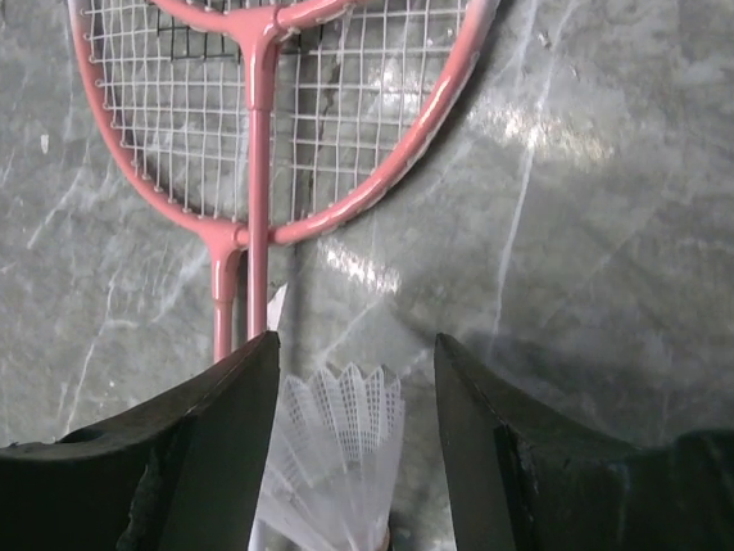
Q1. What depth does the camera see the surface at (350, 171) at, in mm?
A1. 166

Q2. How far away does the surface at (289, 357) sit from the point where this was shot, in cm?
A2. 19.9

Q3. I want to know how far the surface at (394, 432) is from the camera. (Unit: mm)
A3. 167

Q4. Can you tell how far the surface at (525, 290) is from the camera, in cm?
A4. 14.4

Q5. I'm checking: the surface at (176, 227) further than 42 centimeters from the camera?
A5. no

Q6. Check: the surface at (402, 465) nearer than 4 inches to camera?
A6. no

